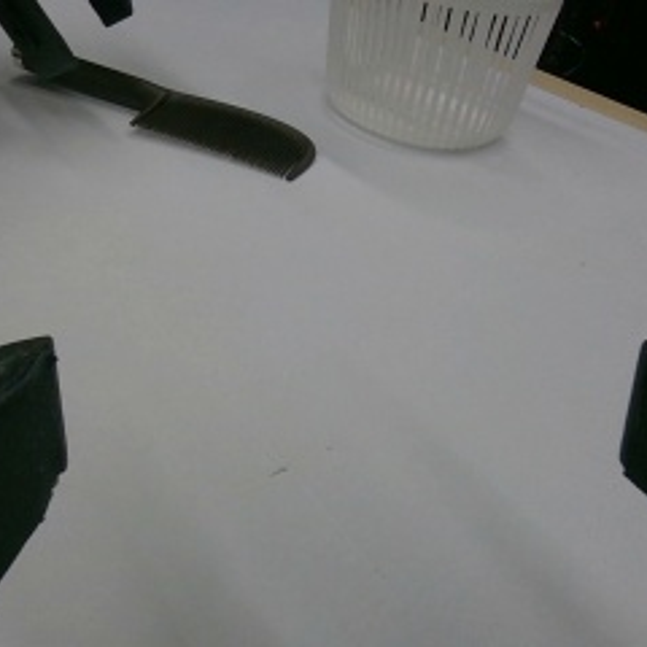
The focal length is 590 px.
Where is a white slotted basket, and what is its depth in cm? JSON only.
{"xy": [429, 63], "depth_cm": 32.4}
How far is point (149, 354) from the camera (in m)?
0.22
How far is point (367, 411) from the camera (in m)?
0.21
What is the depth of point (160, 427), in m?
0.20
